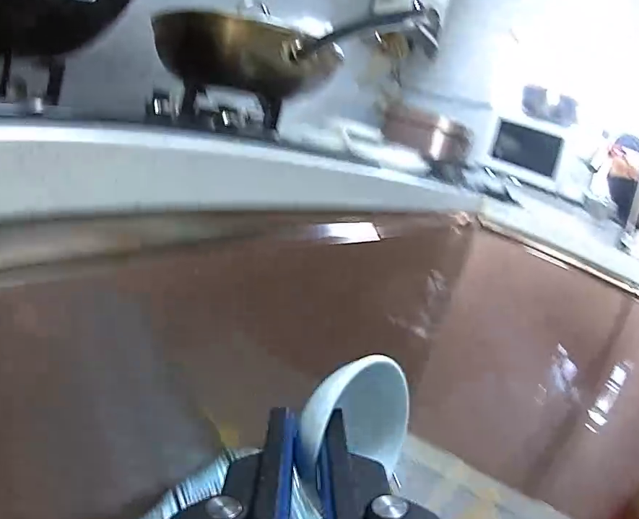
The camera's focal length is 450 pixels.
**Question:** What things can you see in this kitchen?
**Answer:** There are pans on a stove, a copper-coloured pot, a white microwave-like appliance, glossy brown cabinets and a pale cup or bowl held in a gripper.

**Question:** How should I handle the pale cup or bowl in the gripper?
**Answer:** Grip it gently and avoid knocking it.

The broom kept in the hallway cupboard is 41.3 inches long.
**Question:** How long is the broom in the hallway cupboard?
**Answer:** 41.3 inches

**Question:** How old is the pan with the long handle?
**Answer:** The photo can't show how old the pan is.

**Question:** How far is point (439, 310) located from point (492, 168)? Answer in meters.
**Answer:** 0.726

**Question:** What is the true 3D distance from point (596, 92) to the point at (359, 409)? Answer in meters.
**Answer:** 1.680

